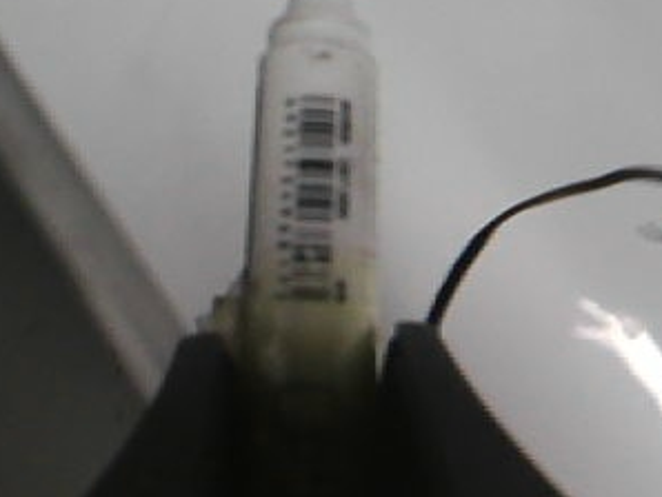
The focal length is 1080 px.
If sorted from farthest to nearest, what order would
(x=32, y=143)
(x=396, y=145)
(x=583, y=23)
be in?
(x=32, y=143)
(x=396, y=145)
(x=583, y=23)

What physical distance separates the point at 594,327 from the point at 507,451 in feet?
0.504

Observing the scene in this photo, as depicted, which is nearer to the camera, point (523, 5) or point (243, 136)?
point (523, 5)

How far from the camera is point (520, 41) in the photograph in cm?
23.8

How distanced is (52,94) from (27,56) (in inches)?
0.53

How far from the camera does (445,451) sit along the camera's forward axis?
0.090 m

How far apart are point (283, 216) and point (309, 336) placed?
12 millimetres

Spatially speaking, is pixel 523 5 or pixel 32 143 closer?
pixel 523 5

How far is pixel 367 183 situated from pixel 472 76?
13.6 cm

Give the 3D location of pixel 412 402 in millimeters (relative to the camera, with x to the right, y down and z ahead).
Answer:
(7, 13, 99)

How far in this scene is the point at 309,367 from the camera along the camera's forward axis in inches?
4.19

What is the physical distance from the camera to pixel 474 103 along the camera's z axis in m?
0.244

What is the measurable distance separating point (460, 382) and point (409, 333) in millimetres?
15

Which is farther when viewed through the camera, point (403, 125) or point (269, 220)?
point (403, 125)

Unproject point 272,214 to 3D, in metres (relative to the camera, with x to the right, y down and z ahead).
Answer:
(-0.006, -0.004, 0.111)

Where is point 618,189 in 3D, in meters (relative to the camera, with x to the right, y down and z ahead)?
(0.061, -0.013, 0.233)

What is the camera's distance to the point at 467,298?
0.250m

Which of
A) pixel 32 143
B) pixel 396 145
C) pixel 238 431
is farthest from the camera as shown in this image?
pixel 32 143

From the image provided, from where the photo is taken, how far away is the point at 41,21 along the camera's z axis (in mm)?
291

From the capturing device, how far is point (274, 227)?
11.0 centimetres

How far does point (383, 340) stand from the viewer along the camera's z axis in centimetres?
25.8

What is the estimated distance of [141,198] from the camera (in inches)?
11.11

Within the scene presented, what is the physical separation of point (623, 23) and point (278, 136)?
5.47 inches
